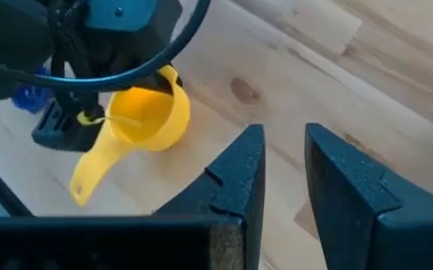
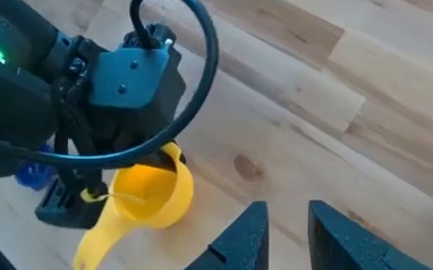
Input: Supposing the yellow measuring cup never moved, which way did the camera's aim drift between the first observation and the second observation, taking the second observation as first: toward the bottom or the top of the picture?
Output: the bottom
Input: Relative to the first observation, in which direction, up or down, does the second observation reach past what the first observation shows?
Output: up
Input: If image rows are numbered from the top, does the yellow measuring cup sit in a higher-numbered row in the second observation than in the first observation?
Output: yes
